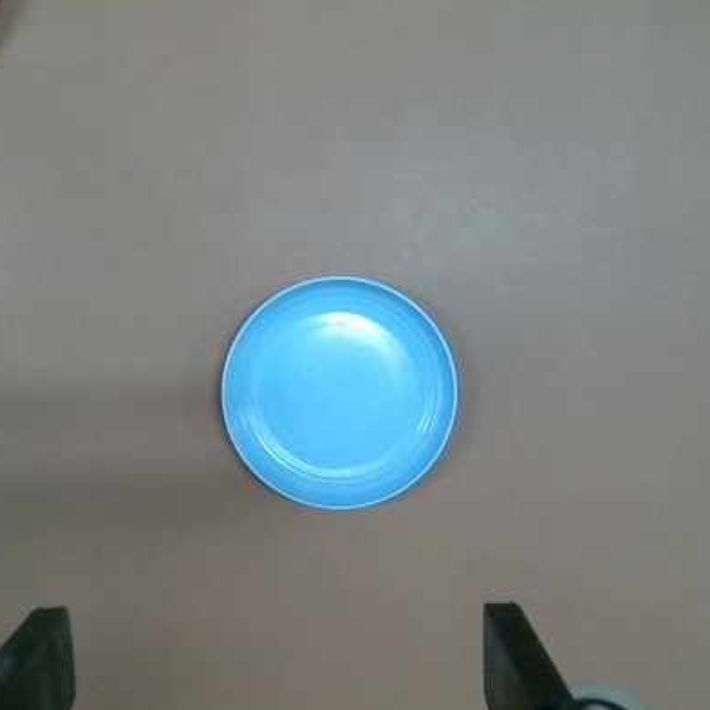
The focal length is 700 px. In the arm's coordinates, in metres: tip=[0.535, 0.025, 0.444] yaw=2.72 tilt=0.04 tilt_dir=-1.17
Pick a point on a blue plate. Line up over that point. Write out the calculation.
Blue plate: at (340, 383)
Spot straight below the gripper: (322, 383)
Gap right in the picture ≈ 0.016 m
Gap up in the picture ≈ -0.001 m
Picture right, in the arm's axes = (cos(yaw), sin(yaw)) = (cos(2.72), sin(2.72)) = (-0.912, 0.409)
Picture up, in the arm's axes = (-sin(yaw), cos(yaw)) = (-0.409, -0.912)
Move = gap right × picture right + gap up × picture up = 0.016 × (-0.912, 0.409) + (-0.001) × (-0.409, -0.912) = (-0.014, 0.007) m
Target = tip + move = (0.535, 0.025) + (-0.014, 0.007) = (0.521, 0.032) m
Length of the move = √((-0.014)² + 0.007²) = 0.016 m
Already lined up (within 0.02 m)? 0.016 < 0.02, so yes
